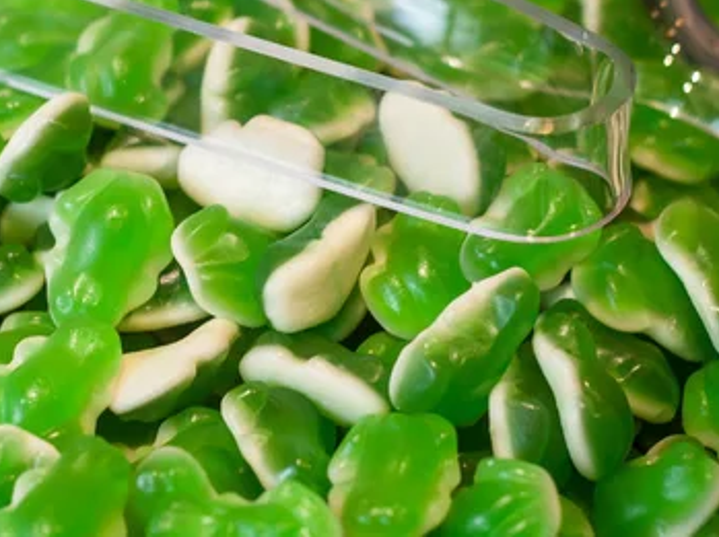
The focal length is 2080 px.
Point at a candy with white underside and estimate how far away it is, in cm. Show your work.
Position in the image: (584, 394)
Edges: (551, 311), (612, 470)
Apparent span = sqrt((612 - 551)^2 + (470 - 311)^2) = 170 px
Actual span: about 2.8 cm
Distance = focal length * actual span / apparent span = 2080 * 2.8 / 170 = 34.3 cm
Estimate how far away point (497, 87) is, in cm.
40.3
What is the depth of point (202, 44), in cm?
38.5
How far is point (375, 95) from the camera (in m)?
0.368
